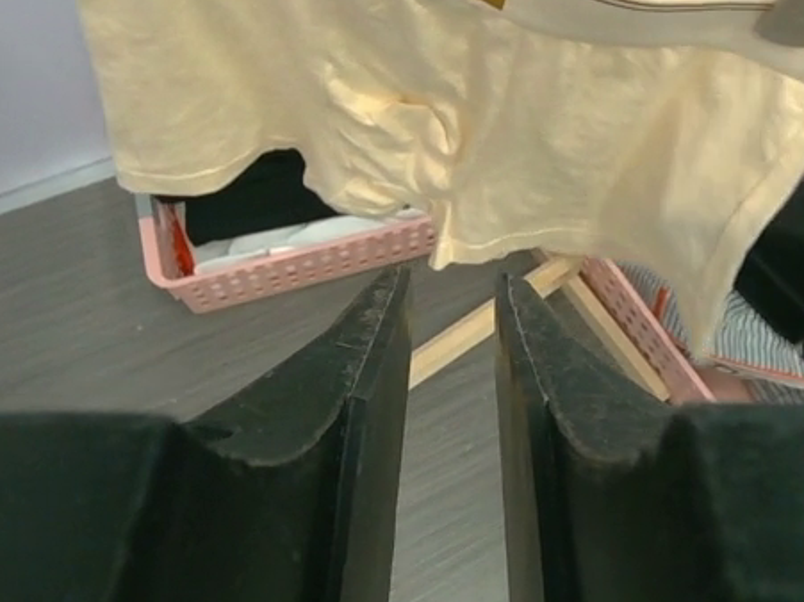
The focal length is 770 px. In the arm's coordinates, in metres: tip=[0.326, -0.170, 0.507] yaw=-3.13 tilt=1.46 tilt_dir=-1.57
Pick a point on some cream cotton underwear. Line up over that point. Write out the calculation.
Cream cotton underwear: pixel (471, 105)
Where the gripper would land: (413, 599)
Error right in the image ~ 0.017 m
Error up in the image ~ 0.162 m
Image right, in the arm's axes = (cos(yaw), sin(yaw)) = (cos(-3.13), sin(-3.13)) = (-1.000, -0.012)
Image up, in the arm's axes = (-sin(yaw), cos(yaw)) = (0.012, -1.000)
Move = error right * image right + error up * image up = 0.017 * (-1.000, -0.012) + 0.162 * (0.012, -1.000) = (-0.015, -0.162) m
Target = tip + move = (0.326, -0.170) + (-0.015, -0.162) = (0.311, -0.332) m
Length of the move = sqrt((-0.015)**2 + (-0.162)**2) = 0.163 m
Lined up before the move (within 0.02 m)? 0.163 >= 0.02, so no
